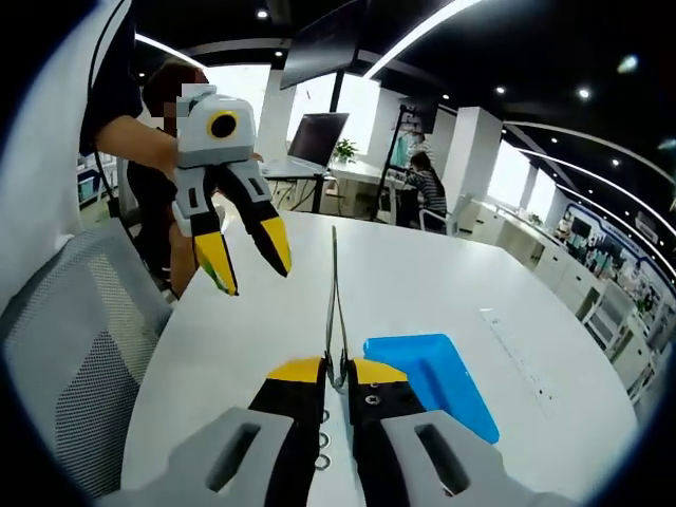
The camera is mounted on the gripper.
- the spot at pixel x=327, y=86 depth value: 3.26 m
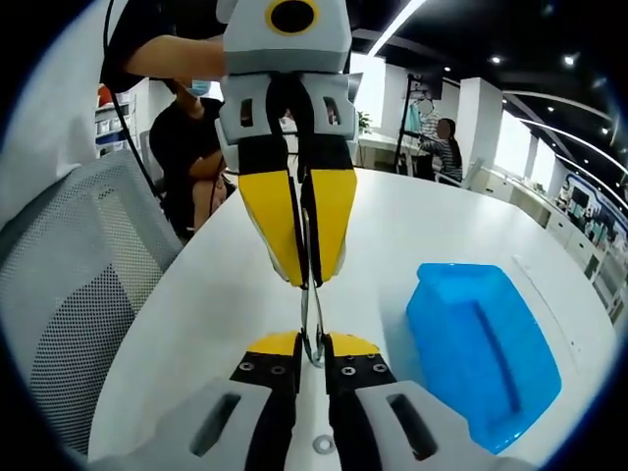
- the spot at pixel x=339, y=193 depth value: 0.08 m
